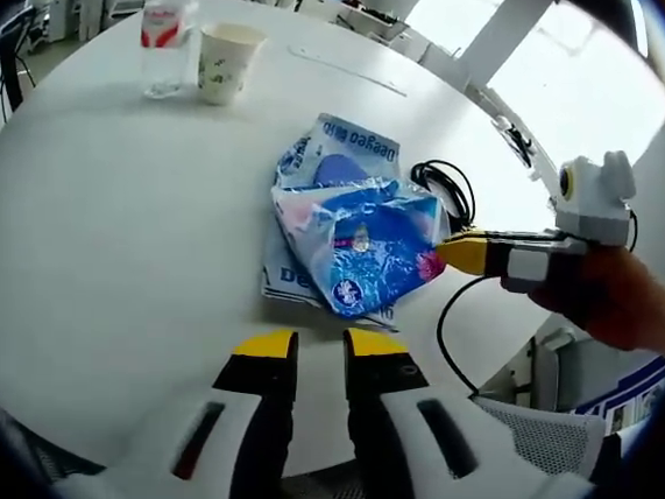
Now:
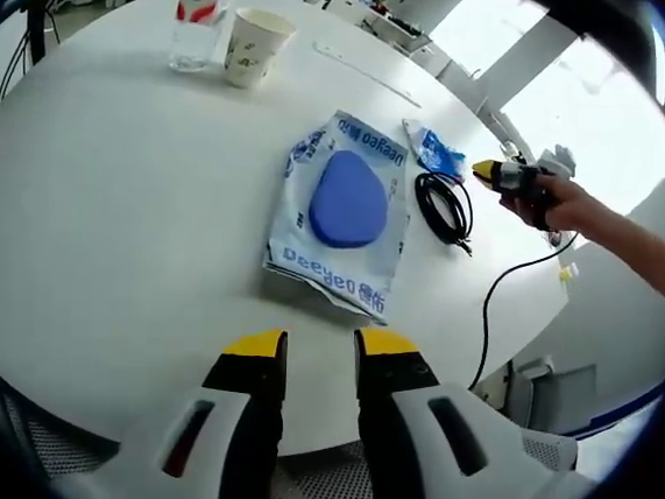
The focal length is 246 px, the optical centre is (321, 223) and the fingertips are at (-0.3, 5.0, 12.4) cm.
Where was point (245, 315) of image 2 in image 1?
[250, 332]
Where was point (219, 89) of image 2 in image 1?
[196, 110]
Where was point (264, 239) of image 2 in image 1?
[261, 261]
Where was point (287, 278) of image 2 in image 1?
[287, 301]
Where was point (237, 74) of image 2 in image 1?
[212, 92]
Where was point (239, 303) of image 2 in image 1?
[244, 330]
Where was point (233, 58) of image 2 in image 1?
[206, 77]
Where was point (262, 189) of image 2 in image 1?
[252, 208]
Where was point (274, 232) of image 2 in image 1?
[269, 253]
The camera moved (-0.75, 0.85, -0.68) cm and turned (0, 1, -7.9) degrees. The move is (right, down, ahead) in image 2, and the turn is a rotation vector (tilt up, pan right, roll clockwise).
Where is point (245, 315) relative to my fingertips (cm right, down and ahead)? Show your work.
Match in image 1: (250, 332)
Lens distortion: too large to triangulate
Depth ≈ 14.0 cm
Right of the camera ≈ -4.8 cm
Down from the camera ≈ 5.7 cm
From the fingertips = (right, down, depth) − fingertips = (-4.8, 5.7, 14.0) − (-0.3, 5.0, 12.4) = (-4.5, 0.7, 1.6) cm
Is that point where the fingertips would close? no
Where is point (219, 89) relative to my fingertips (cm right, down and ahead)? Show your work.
Match in image 1: (196, 110)
Lens distortion: significant, but it mostly cancels in the depth
With the camera's turn undone = (196, 110) rotated by (0, -1, 7.9) degrees = (207, 92)
Disparity in x = 207 − 219 = -12 px
Pixels from centre = 207 − 321 = -114 px
Depth = (focal length × move right − pixels from centre × move ahead) / disparity = (246 × (-0.75) − (-114) × (-0.68)) / (-12) = (-184.5 − 77.52) / (-12) = -262.02 / (-12) = 21.8 cm
Right of the camera ≈ -10.9 cm
Down from the camera ≈ -14.3 cm
From the fingertips = (right, down, depth) − fingertips = (-10.9, -14.3, 21.8) − (-0.3, 5.0, 12.4) = (-10.6, -19.3, 9.4) cm
Is that point where the fingertips would close? no
